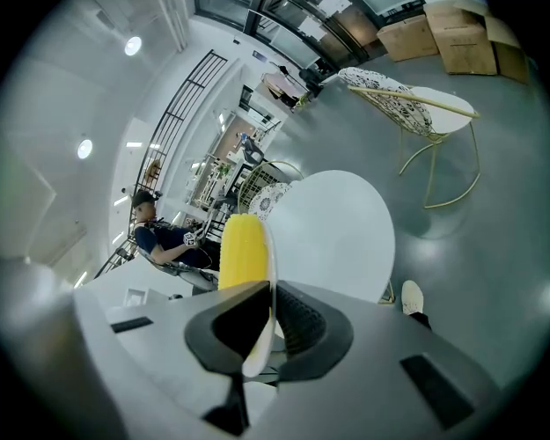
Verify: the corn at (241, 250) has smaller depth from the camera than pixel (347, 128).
yes
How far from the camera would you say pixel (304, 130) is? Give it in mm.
2349 mm
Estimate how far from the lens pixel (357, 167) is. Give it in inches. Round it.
42 in
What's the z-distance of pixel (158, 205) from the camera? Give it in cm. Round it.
388 cm
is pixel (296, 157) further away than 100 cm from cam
yes
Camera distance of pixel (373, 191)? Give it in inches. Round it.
10 in
